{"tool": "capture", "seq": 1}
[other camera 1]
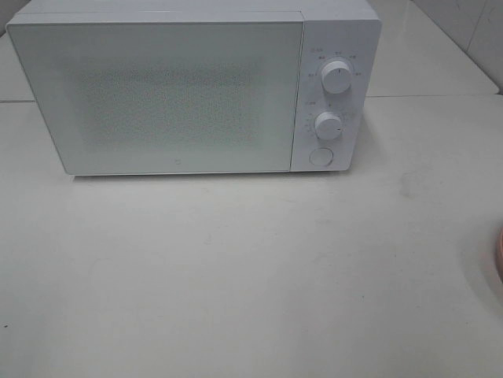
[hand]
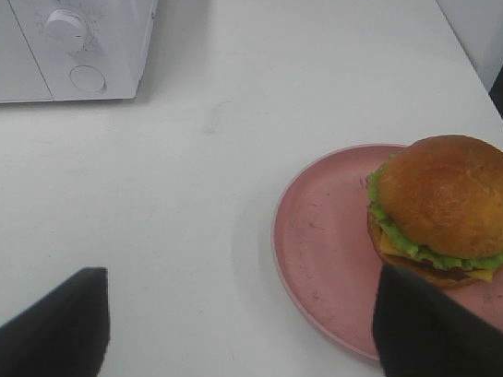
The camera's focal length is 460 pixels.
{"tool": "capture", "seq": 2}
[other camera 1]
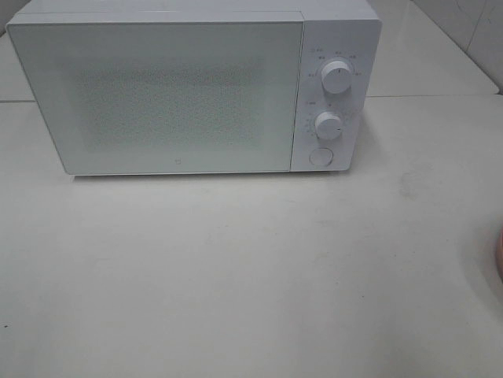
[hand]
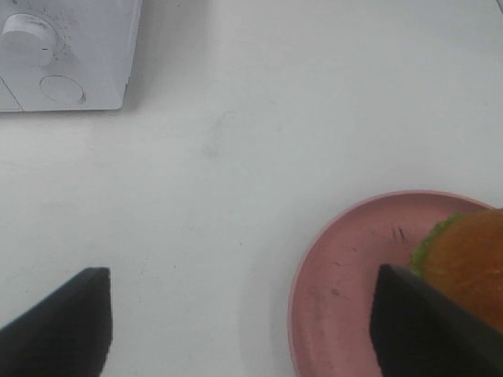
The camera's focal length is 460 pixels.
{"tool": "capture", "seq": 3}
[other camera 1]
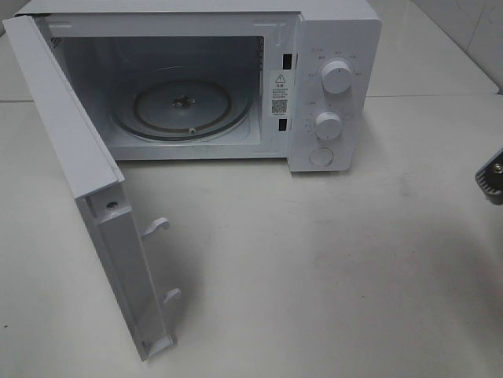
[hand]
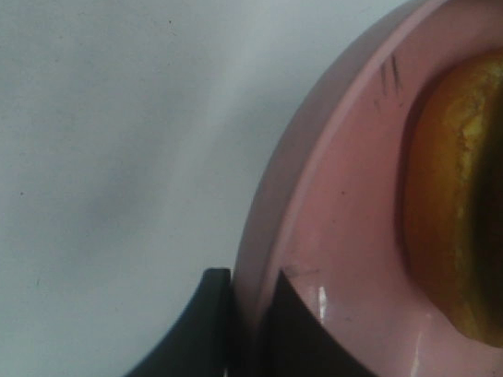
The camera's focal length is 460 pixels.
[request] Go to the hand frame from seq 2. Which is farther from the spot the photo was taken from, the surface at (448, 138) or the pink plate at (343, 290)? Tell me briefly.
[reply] Probably the surface at (448, 138).
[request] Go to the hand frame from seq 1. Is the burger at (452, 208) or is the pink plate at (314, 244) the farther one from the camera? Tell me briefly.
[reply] The pink plate, I'd say.
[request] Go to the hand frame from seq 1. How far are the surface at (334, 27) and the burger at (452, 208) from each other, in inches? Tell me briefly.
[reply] roughly 15 inches
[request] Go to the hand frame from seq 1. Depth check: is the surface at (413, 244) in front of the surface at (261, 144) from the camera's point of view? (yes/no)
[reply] yes
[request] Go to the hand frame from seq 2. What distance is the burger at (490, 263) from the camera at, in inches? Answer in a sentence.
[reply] It's about 10 inches away.
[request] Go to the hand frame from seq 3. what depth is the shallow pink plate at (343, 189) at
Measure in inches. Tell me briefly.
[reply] Close to 6 inches.
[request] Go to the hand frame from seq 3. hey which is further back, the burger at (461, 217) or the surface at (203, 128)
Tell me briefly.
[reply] Farther: the surface at (203, 128)
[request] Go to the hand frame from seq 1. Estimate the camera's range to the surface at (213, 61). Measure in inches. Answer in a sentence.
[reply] The camera is 23 inches from the surface at (213, 61).
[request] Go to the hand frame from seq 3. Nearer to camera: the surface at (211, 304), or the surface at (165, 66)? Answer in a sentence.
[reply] That would be the surface at (211, 304).
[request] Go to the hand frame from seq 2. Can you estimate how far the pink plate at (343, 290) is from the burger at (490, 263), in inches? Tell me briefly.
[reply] About 5 inches apart.
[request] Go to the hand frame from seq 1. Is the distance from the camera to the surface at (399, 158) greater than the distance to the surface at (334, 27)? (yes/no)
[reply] no
